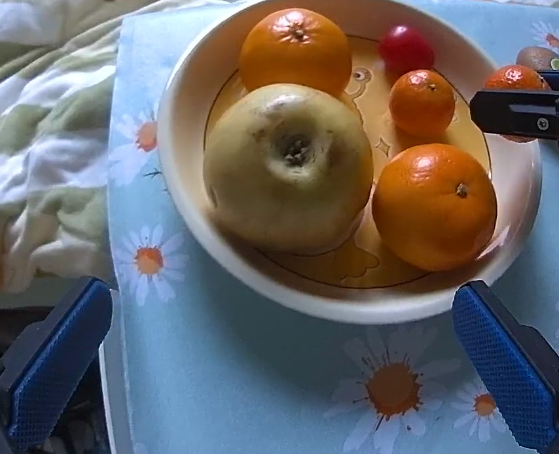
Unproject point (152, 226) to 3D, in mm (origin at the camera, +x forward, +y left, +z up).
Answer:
(197, 64, -1)

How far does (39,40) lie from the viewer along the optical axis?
1.534ft

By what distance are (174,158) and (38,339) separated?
110 millimetres

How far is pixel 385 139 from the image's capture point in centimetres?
21.5

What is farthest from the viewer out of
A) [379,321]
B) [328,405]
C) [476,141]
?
[476,141]

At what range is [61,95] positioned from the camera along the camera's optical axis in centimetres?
43.7

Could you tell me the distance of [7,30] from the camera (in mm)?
437

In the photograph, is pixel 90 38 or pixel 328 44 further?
pixel 90 38

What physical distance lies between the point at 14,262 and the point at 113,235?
1.060ft

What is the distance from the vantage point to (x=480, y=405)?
0.171 m

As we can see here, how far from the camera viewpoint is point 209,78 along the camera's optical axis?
20.8 centimetres

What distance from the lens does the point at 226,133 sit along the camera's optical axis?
149mm

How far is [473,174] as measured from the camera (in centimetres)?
15.7

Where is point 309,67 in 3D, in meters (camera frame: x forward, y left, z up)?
(0.179, -0.014, 0.075)

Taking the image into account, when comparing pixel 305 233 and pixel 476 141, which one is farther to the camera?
pixel 476 141

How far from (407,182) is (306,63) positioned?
0.074 m

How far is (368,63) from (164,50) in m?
0.134
